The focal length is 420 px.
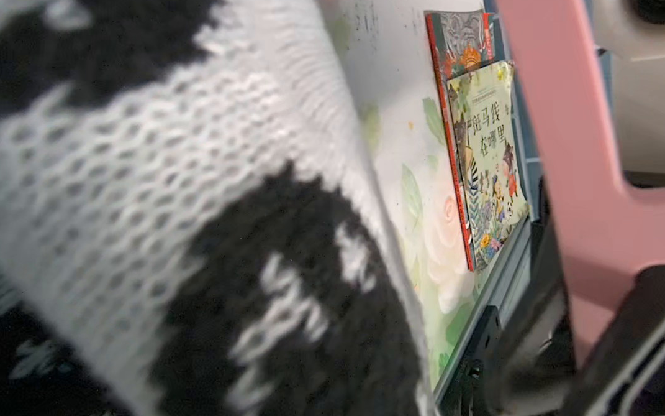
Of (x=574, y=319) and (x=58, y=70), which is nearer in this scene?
(x=58, y=70)

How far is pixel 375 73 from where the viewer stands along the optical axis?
28.0 centimetres

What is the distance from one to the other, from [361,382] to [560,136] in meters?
0.064

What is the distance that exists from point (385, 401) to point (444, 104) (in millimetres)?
323

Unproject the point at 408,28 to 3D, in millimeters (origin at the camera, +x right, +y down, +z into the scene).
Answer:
(62, -132, 318)

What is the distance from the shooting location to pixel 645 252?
89 millimetres

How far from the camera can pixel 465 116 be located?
0.387 m

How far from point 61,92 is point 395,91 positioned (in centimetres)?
26.7

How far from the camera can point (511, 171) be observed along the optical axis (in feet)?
1.591

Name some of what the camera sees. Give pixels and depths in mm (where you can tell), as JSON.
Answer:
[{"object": "pink bar", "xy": [559, 125], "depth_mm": 85}, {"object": "knit", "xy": [120, 190]}]

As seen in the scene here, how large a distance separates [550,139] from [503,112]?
413 mm

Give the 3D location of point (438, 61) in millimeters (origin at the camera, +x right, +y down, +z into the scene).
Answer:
(94, -119, 349)

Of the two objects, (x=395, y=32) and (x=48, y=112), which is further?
(x=395, y=32)

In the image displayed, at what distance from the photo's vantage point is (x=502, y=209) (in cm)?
46.4

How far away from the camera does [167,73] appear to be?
57 mm

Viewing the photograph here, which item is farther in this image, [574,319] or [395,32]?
[395,32]

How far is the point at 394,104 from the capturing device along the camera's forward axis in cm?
30.0

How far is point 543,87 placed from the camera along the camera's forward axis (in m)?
0.083
